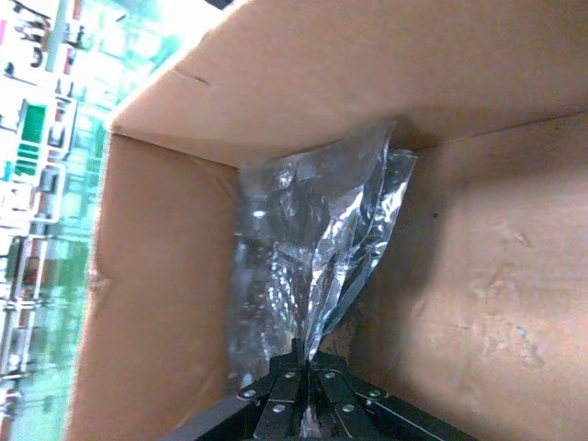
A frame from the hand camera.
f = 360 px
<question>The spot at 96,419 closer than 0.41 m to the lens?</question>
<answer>Yep</answer>
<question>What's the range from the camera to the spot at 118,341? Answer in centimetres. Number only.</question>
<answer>23</answer>
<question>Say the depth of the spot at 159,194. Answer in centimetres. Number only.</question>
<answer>26</answer>
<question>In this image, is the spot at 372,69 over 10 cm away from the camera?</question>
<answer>Yep</answer>
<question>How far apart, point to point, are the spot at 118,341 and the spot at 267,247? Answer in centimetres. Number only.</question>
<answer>12</answer>
